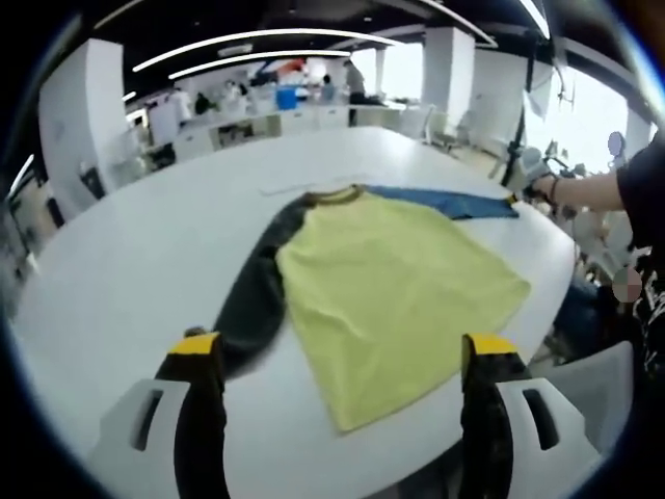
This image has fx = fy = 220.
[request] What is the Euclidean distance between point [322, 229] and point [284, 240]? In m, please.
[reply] 0.07 m
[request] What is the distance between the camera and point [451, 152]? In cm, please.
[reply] 340 cm
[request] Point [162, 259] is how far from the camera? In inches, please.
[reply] 13 in
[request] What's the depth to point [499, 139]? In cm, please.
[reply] 162 cm
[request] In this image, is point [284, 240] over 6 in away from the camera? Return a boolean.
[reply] true
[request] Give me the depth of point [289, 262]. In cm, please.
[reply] 31 cm
